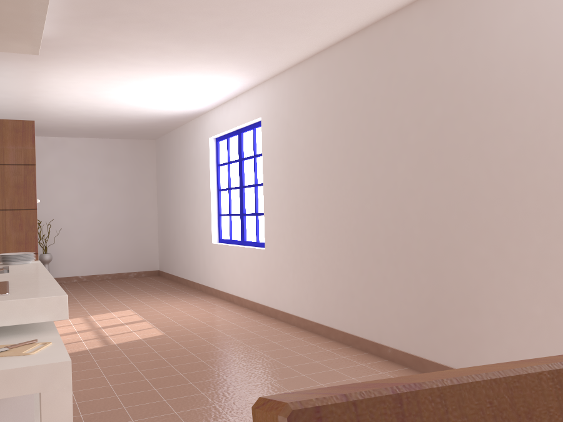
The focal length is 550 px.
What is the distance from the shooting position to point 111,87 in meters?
5.96

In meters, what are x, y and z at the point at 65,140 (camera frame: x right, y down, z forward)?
(-3.71, -1.20, 9.54)

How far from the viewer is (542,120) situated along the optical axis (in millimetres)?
2867

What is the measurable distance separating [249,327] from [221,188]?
2717 millimetres

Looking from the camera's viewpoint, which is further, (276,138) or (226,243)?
(226,243)

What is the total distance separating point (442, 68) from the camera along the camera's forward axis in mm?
3505

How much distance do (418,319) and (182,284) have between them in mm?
5662

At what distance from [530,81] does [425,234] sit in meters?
1.20

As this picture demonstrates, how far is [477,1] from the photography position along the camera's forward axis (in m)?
3.23

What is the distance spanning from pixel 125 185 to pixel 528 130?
26.7 ft

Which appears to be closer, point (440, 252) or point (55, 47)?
point (440, 252)

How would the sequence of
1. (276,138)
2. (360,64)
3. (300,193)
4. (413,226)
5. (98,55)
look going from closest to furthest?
(413,226) < (360,64) < (98,55) < (300,193) < (276,138)

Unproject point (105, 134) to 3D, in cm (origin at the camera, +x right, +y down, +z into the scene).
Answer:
(-295, -129, 930)

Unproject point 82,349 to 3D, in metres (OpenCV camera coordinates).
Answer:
(-1.67, 1.17, 4.68)

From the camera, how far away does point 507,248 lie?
3.09 m

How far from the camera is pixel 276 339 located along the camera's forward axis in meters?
4.83

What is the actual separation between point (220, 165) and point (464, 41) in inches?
180

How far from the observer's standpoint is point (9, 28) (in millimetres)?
3604

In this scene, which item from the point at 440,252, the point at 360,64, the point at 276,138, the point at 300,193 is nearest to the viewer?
the point at 440,252

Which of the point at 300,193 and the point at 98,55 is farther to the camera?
the point at 300,193

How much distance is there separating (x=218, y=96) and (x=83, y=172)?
416cm

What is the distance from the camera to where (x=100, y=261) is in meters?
9.76

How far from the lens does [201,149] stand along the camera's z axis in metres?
7.84
